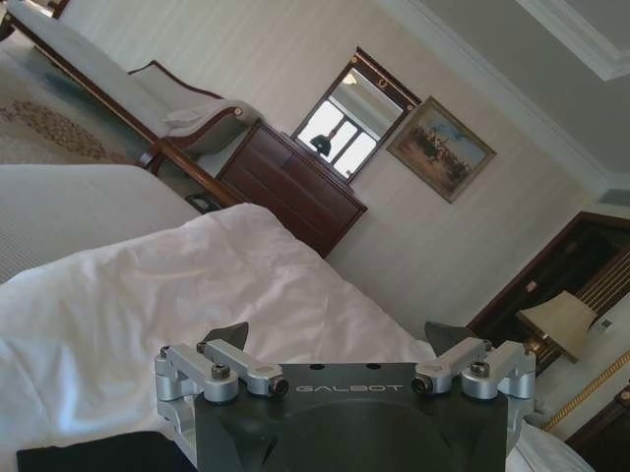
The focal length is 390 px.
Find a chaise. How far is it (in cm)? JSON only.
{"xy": [180, 117], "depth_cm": 305.5}
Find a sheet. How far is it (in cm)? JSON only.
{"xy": [89, 317], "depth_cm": 50.5}
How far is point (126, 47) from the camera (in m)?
3.557
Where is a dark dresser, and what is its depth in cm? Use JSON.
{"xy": [270, 171], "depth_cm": 323.0}
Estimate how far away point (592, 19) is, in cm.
232.8
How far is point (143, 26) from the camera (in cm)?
351.2
